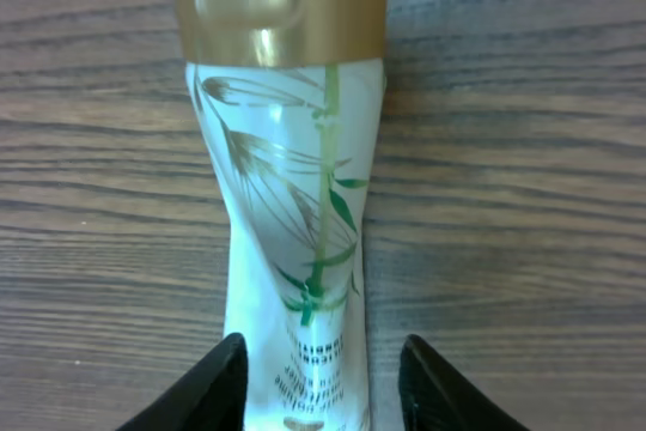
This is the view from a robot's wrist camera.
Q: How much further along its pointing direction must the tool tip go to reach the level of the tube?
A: 0.3 in
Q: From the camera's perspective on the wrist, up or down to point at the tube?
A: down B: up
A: B
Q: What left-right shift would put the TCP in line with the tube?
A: Left by 0.3 in
